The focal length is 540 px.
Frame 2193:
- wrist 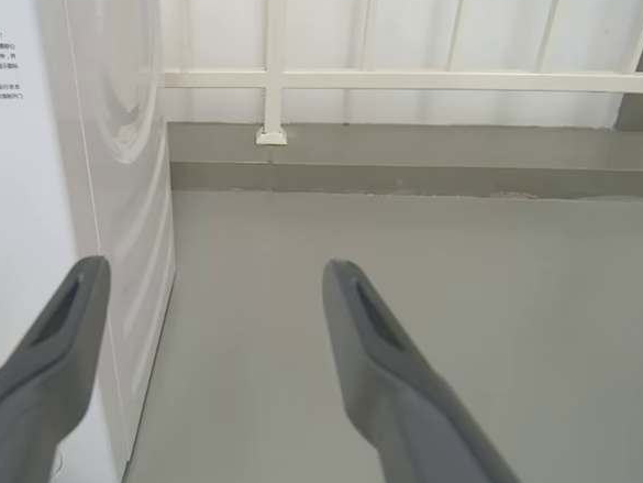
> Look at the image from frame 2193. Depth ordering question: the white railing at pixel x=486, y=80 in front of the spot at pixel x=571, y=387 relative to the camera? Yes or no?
no
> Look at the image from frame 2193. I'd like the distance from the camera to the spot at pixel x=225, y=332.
78.8cm
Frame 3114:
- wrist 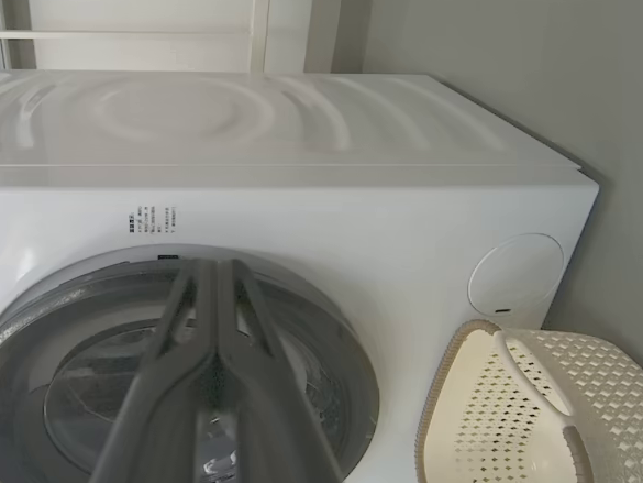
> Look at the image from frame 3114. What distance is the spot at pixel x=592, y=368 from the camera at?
53.4cm
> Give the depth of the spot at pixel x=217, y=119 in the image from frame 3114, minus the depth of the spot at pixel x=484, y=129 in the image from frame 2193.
-80.5cm
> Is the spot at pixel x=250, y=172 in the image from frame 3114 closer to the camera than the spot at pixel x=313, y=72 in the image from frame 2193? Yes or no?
yes
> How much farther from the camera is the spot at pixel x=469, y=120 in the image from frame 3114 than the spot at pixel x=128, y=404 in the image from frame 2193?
11.5cm
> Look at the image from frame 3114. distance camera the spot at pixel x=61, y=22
105.7cm
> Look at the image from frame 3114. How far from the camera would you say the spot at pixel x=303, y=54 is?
123.1cm
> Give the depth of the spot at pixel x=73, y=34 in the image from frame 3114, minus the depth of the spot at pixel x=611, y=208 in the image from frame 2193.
-16.1cm
